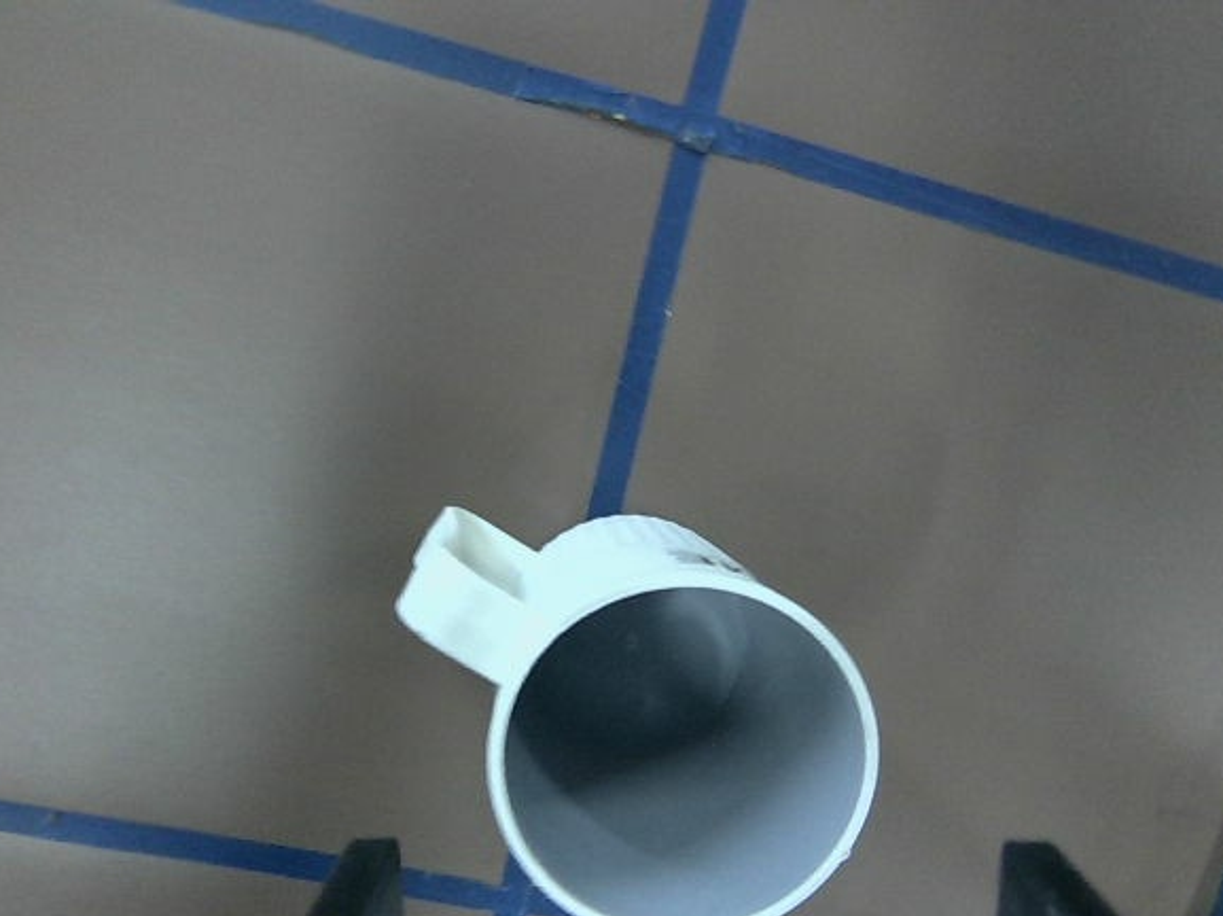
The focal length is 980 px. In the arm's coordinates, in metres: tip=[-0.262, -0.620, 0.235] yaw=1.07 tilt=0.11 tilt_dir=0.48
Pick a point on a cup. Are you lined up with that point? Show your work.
Cup: at (683, 736)
Where the gripper would land: (610, 610)
Offset right in the picture: about 0.023 m
Offset up in the picture: about -0.042 m
Picture right, in the arm's axes = (cos(yaw), sin(yaw)) = (cos(1.07), sin(1.07)) = (0.480, 0.877)
Picture up, in the arm's axes = (-sin(yaw), cos(yaw)) = (-0.877, 0.480)
Move = offset right * picture right + offset up * picture up = 0.023 * (0.480, 0.877) + (-0.042) * (-0.877, 0.480) = (0.048, 0.000) m
Target = tip + move = (-0.262, -0.620) + (0.048, 0.000) = (-0.214, -0.620) m
Length of the move = sqrt(0.048^2 + 0.000^2) = 0.048 m
Lined up (within 0.02 m)? 0.048 >= 0.02, so no
